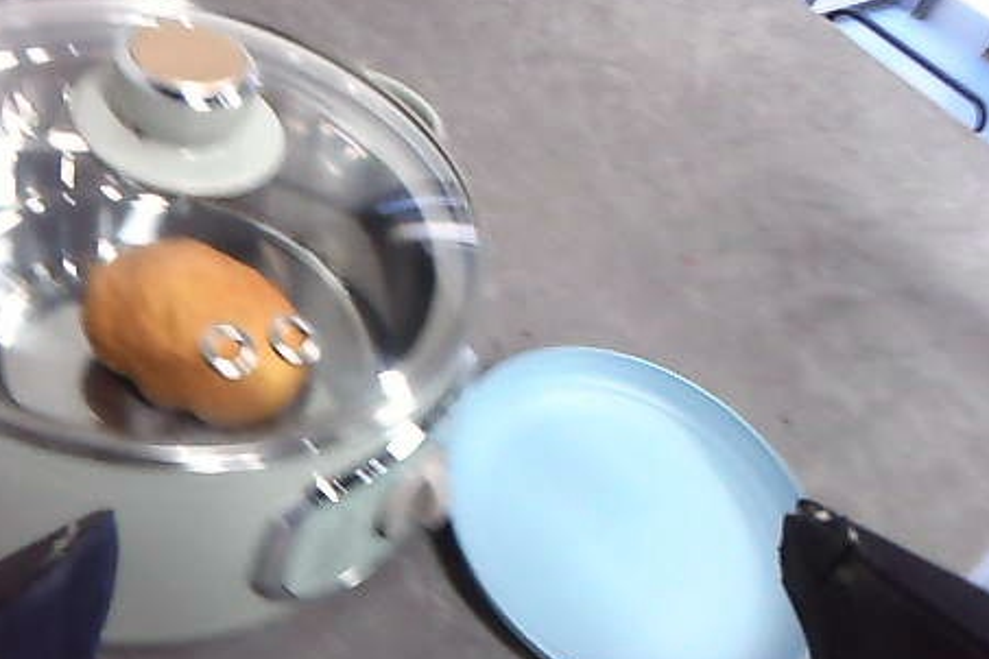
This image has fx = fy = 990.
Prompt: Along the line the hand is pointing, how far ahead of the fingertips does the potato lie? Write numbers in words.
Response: two hundred thirty millimetres

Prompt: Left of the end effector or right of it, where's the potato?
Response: left

